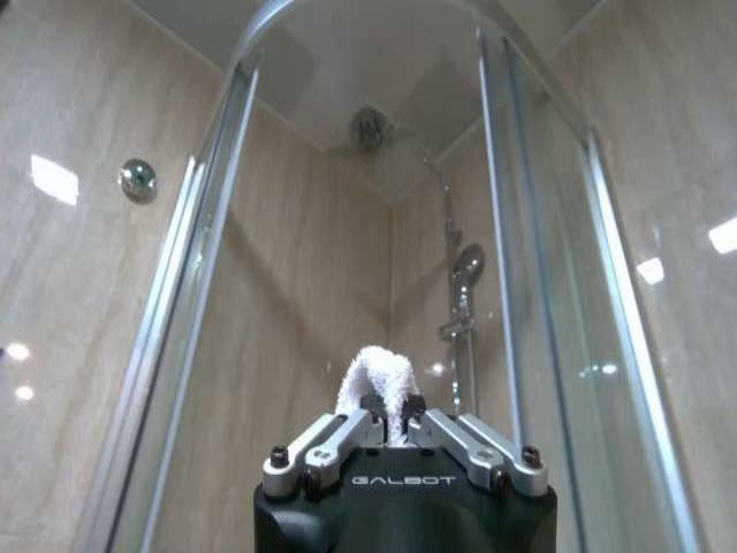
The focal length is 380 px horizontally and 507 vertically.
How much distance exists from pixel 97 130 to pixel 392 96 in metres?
0.968

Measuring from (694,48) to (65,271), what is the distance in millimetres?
1634

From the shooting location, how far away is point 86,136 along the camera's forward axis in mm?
1065

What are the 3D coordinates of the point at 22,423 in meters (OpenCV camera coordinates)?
(-0.767, 0.232, 0.825)

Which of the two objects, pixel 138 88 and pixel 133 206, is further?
pixel 138 88

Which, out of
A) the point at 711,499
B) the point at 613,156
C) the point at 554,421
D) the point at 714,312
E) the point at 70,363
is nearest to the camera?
the point at 554,421

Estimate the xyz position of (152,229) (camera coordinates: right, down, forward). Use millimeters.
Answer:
(-647, -119, 1108)

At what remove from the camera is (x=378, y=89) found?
1420mm

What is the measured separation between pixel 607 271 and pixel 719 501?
0.399 metres

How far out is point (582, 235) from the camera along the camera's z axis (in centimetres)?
92.3

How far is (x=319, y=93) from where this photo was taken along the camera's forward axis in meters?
1.452

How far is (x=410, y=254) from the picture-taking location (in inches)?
64.46

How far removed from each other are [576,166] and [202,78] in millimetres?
1260

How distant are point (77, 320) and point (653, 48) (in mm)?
1601

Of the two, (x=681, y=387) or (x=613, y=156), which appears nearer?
(x=681, y=387)

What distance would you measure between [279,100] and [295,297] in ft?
1.979

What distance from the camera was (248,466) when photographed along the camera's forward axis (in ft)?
3.588

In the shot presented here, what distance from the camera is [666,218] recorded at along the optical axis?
872 mm

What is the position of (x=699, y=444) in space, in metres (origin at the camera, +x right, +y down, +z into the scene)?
(0.637, 0.233, 0.718)

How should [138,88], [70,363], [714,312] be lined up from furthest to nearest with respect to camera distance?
[138,88] → [70,363] → [714,312]

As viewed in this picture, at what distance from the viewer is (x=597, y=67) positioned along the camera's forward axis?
1.133m

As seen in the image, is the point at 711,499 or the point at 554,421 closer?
the point at 554,421

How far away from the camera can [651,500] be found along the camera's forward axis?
73.5 centimetres
